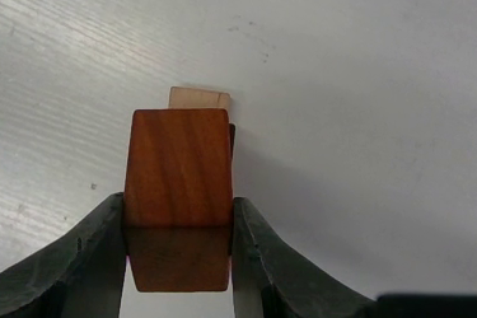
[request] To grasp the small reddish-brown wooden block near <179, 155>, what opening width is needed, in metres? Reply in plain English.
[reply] The width across the small reddish-brown wooden block near <179, 155> works out to 0.029 metres.
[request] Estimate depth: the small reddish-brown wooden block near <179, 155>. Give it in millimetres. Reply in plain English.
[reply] The small reddish-brown wooden block near <179, 155> sits 143 millimetres from the camera.
